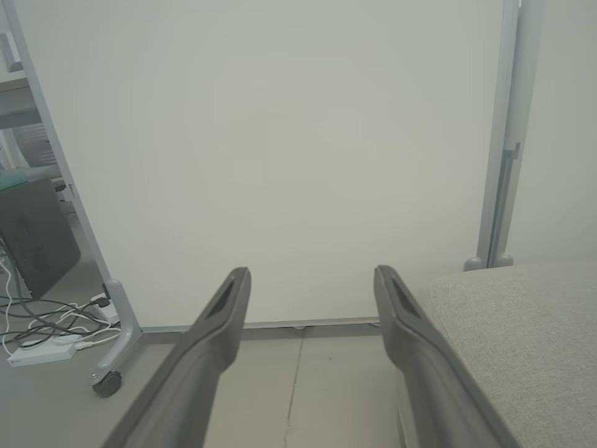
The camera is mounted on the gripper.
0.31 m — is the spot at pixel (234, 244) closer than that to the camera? no
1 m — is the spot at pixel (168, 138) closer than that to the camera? yes
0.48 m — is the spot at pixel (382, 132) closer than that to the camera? no
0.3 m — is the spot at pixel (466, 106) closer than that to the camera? no
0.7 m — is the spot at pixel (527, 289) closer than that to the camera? yes
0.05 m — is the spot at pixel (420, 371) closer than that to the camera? no
